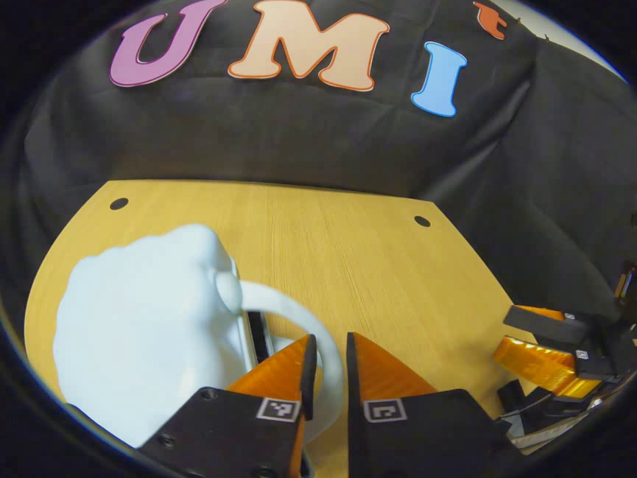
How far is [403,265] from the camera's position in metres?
0.47

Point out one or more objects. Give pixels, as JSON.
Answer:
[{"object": "pale blue suitcase lid", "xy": [144, 326]}]

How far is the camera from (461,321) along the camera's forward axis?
36.5 cm

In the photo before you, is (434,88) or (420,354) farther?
(434,88)

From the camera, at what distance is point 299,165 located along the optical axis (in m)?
0.59

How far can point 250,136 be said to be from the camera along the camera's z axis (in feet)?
1.65

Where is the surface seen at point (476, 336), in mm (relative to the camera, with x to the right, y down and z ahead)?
(295, 211, 336)

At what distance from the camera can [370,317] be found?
350mm

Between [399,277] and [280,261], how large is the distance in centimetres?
23.1

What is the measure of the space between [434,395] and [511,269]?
1.02 meters

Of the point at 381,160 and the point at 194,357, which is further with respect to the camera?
the point at 381,160

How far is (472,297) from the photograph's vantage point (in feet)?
1.37

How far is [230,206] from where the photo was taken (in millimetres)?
516

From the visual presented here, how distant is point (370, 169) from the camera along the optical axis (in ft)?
2.08

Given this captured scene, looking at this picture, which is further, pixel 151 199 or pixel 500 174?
pixel 500 174

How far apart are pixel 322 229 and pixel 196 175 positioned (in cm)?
38.0

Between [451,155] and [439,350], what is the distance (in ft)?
2.14

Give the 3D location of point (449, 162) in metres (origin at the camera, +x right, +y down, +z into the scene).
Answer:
(0.424, -0.289, 0.649)
